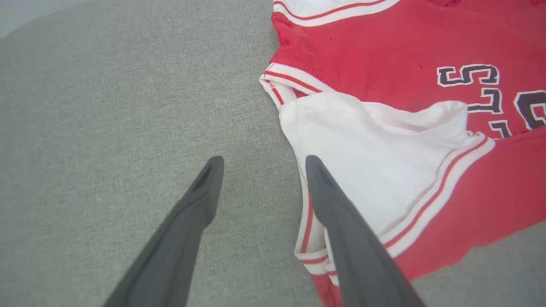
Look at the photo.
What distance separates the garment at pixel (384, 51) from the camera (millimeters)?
205 mm from the camera.

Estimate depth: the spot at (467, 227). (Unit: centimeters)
I'd say 15.3 cm.

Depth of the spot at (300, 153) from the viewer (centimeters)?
Roughly 17.0 cm from the viewpoint.

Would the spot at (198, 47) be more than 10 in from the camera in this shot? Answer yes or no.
No

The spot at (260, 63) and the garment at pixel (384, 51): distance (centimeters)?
About 12.3 cm.

